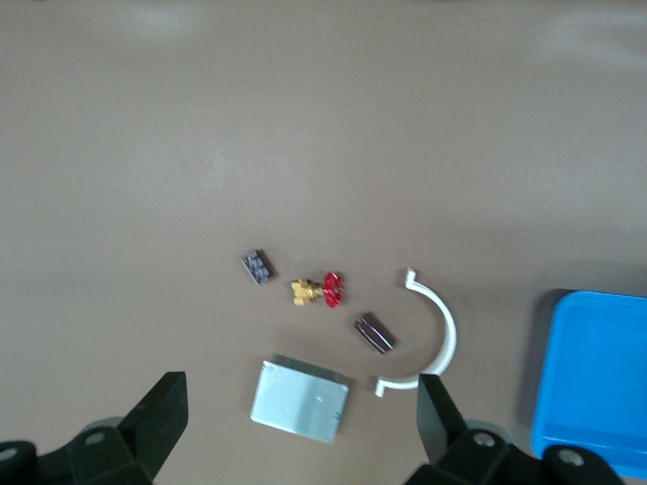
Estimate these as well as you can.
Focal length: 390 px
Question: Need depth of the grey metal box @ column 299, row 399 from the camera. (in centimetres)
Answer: 58.5 cm or so.

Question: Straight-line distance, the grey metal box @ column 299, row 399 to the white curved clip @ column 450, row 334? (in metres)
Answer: ~0.243 m

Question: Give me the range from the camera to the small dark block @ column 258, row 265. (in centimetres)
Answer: It's 58.1 cm away.

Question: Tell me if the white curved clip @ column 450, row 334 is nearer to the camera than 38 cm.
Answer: No.

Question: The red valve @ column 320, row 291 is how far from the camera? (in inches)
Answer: Roughly 22.9 in from the viewpoint.

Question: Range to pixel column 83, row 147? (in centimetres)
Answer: Its depth is about 60.8 cm.

